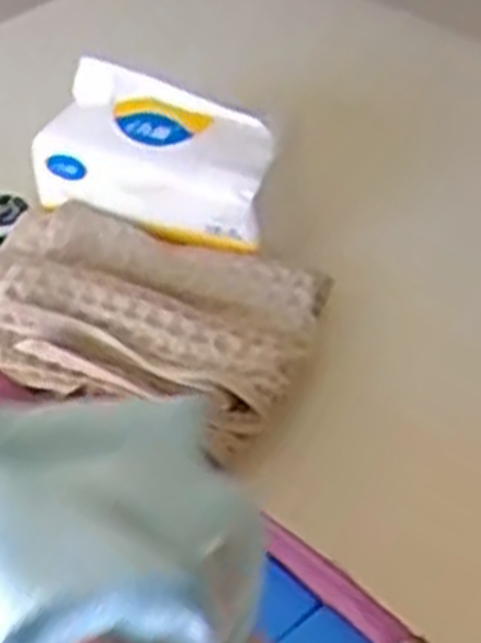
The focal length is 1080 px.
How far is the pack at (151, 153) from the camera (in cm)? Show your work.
Edges: (37, 132), (258, 190)
Real span ≈ 15.6 cm
Span in pixels = √((258 − 37)² + (190 − 132)²) = 228 px
Distance = focal length × real span ÷ span in pixels = 1080 × 15.6 ÷ 228 = 73.9 cm
